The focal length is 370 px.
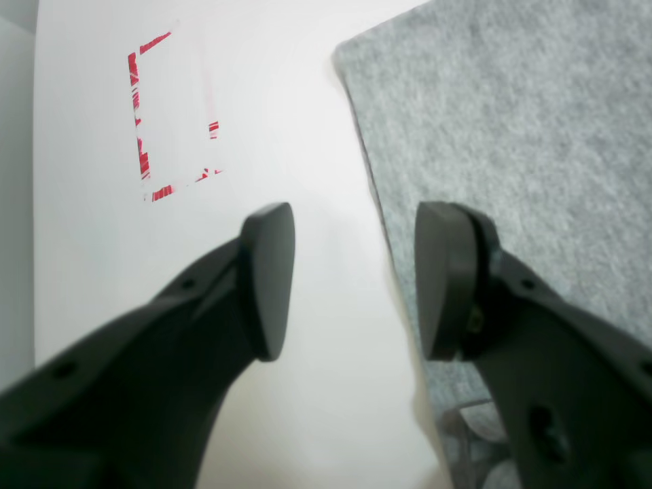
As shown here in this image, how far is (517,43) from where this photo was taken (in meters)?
0.202

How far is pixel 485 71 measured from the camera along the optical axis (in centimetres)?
20.6

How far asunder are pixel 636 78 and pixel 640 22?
33mm

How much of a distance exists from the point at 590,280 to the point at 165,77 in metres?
0.360

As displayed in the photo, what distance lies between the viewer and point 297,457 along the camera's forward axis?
0.208 meters

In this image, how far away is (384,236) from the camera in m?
0.213

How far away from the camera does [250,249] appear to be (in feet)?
0.297

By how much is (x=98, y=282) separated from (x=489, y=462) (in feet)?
1.012

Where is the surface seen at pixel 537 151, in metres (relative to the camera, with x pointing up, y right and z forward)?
(0.048, 0.110, 0.182)

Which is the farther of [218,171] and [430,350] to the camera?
[218,171]

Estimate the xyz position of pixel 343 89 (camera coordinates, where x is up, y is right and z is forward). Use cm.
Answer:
(10.5, 1.2, 25.1)

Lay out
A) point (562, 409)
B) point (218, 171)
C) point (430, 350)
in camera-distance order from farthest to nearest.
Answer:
point (218, 171)
point (430, 350)
point (562, 409)

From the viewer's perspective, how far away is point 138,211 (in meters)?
0.317

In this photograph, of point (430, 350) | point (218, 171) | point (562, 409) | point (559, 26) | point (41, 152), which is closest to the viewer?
point (562, 409)

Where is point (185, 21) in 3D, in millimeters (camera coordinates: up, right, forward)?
(200, -124, 346)

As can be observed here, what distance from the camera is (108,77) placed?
38.4cm

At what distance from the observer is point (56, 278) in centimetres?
34.4

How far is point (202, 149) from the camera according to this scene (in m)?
0.300

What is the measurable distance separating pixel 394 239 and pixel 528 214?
71 mm

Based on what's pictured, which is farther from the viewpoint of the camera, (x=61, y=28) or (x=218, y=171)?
(x=61, y=28)

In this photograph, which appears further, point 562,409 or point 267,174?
point 267,174

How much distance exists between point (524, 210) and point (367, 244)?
0.087m

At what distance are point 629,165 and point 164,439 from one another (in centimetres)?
21.0
